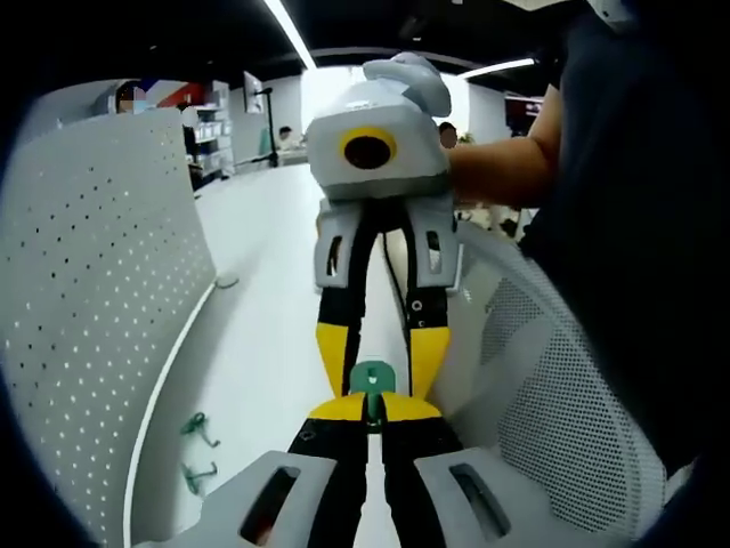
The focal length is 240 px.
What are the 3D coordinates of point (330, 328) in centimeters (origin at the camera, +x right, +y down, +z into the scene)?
(-2.3, 2.8, 13.9)

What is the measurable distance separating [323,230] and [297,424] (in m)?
0.21

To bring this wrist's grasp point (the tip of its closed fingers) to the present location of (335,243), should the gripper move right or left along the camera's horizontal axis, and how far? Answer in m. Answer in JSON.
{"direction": "left", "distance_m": 0.019}

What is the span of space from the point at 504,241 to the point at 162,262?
0.47 metres

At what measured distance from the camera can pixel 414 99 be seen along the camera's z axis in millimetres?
100

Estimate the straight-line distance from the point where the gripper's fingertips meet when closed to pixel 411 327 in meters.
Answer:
0.04

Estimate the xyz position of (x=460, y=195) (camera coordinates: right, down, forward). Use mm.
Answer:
(101, -93, 242)

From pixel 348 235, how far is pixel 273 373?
0.757 ft

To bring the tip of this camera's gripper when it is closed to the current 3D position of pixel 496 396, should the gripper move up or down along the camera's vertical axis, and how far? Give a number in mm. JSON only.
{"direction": "down", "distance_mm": 70}

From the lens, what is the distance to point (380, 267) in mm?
486

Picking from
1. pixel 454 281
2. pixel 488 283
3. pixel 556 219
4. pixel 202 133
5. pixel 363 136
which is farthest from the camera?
pixel 202 133

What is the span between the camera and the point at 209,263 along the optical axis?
1.391ft

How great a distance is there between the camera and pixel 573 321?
152mm

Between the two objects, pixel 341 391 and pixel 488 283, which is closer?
pixel 341 391

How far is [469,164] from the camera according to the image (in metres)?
0.22

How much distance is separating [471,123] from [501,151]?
5.46 metres

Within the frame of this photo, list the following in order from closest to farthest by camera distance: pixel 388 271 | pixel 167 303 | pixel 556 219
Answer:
pixel 556 219 → pixel 167 303 → pixel 388 271

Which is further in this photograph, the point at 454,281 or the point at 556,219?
the point at 556,219

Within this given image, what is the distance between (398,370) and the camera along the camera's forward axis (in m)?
0.29

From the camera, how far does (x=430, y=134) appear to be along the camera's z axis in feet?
0.33

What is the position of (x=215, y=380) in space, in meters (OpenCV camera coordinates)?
(-0.211, 0.138, 0.263)

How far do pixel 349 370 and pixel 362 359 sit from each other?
179 mm

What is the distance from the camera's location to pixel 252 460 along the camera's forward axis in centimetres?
18.4

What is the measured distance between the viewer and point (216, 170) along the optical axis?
10.406 ft

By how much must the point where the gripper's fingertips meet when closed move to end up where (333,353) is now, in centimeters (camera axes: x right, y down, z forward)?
(-1.8, -0.8, 1.1)

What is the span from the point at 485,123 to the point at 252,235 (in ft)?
18.29
